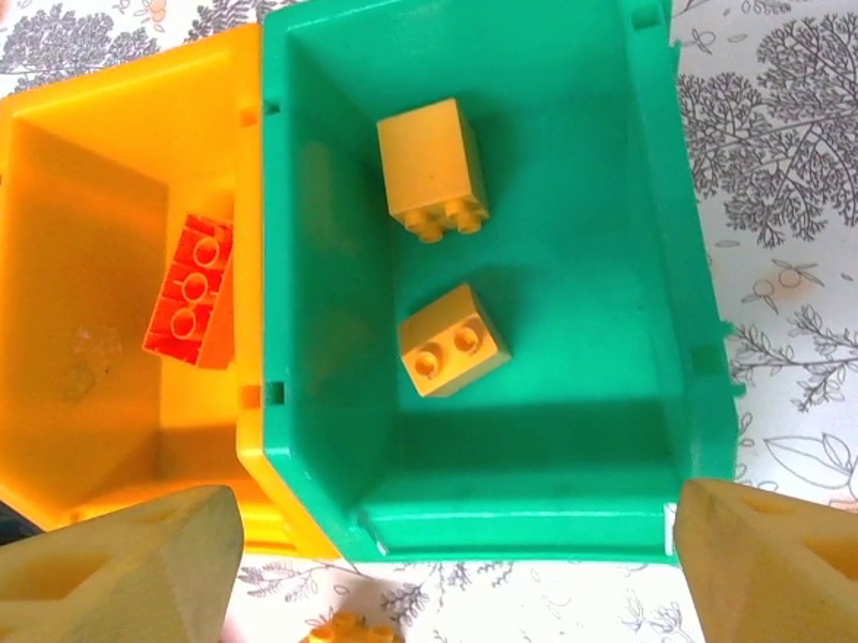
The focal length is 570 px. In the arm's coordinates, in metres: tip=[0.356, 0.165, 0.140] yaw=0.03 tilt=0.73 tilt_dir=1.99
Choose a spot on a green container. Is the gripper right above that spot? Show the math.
Green container: pixel (681, 234)
Spot straight below the gripper: (565, 458)
Error right in the picture ≈ 0.042 m
Error up in the picture ≈ 0.056 m
Picture right, in the arm's axes = (cos(yaw), sin(yaw)) = (cos(0.03), sin(0.03)) = (1.000, 0.030)
Picture up, in the arm's axes = (-sin(yaw), cos(yaw)) = (-0.030, 1.000)
Move = error right * picture right + error up * picture up = 0.042 * (1.000, 0.030) + 0.056 * (-0.030, 1.000) = (0.040, 0.057) m
Goal = tip + move = (0.356, 0.165) + (0.040, 0.057) = (0.396, 0.222) m
Distance to move = sqrt(0.040^2 + 0.057^2) = 0.070 m
Lined up (within 0.02 m)? 0.070 >= 0.02, so no
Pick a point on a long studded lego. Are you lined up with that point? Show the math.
Long studded lego: pixel (189, 288)
Spot straight below the gripper: (565, 458)
Error right in the picture ≈ -0.153 m
Error up in the picture ≈ 0.073 m
Picture right, in the arm's axes = (cos(yaw), sin(yaw)) = (cos(0.03), sin(0.03)) = (1.000, 0.030)
Picture up, in the arm's axes = (-sin(yaw), cos(yaw)) = (-0.030, 1.000)
Move = error right * picture right + error up * picture up = -0.153 * (1.000, 0.030) + 0.073 * (-0.030, 1.000) = (-0.155, 0.068) m
Goal = tip + move = (0.356, 0.165) + (-0.155, 0.068) = (0.201, 0.233) m
Distance to move = sqrt((-0.155)^2 + 0.068^2) = 0.169 m
Lined up (within 0.02 m)? 0.169 >= 0.02, so no
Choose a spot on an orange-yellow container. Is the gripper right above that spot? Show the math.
Orange-yellow container: pixel (67, 234)
Spot straight below the gripper: (565, 458)
Error right in the picture ≈ -0.186 m
Error up in the picture ≈ 0.091 m
Picture right, in the arm's axes = (cos(yaw), sin(yaw)) = (cos(0.03), sin(0.03)) = (1.000, 0.030)
Picture up, in the arm's axes = (-sin(yaw), cos(yaw)) = (-0.030, 1.000)
Move = error right * picture right + error up * picture up = -0.186 * (1.000, 0.030) + 0.091 * (-0.030, 1.000) = (-0.189, 0.085) m
Goal = tip + move = (0.356, 0.165) + (-0.189, 0.085) = (0.167, 0.250) m
Distance to move = sqrt((-0.189)^2 + 0.085^2) = 0.207 m
Lined up (within 0.02 m)? 0.207 >= 0.02, so no
